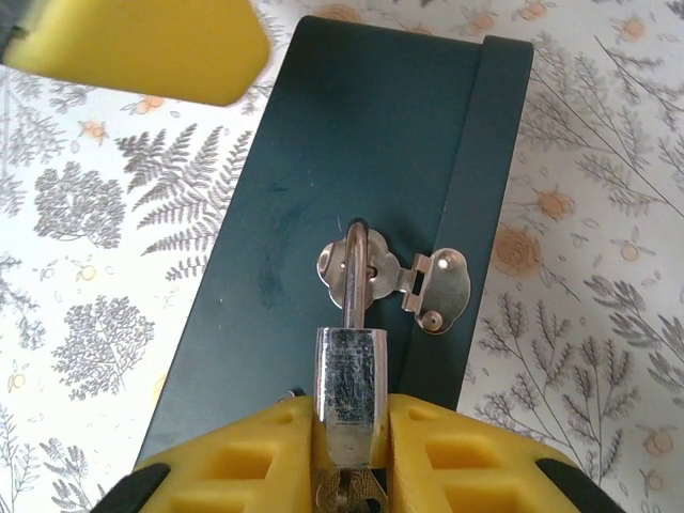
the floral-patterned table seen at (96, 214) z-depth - 262 millimetres
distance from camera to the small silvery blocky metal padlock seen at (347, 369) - 83 millimetres
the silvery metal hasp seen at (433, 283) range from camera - 106 millimetres
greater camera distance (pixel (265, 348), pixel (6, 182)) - pixel (6, 182)
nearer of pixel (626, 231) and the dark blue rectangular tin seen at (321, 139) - the dark blue rectangular tin seen at (321, 139)
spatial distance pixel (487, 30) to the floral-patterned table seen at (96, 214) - 280 millimetres
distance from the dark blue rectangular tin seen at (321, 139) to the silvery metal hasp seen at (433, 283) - 53 millimetres
